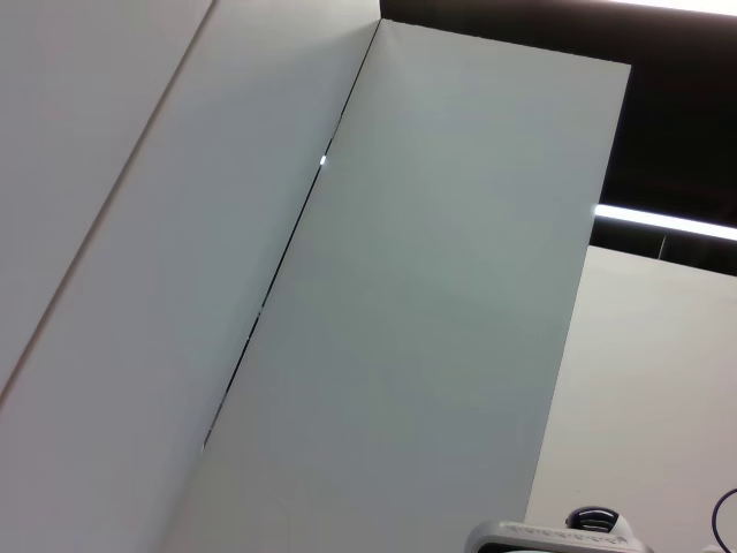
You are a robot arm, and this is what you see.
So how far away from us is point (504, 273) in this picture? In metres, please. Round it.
roughly 0.9 meters

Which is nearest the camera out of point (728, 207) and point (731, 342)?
point (731, 342)

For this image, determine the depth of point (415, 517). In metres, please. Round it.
roughly 0.8 meters

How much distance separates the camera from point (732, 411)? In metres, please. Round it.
roughly 2.9 meters

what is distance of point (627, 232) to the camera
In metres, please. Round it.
roughly 4.1 meters

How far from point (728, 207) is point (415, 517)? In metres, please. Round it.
roughly 3.5 meters

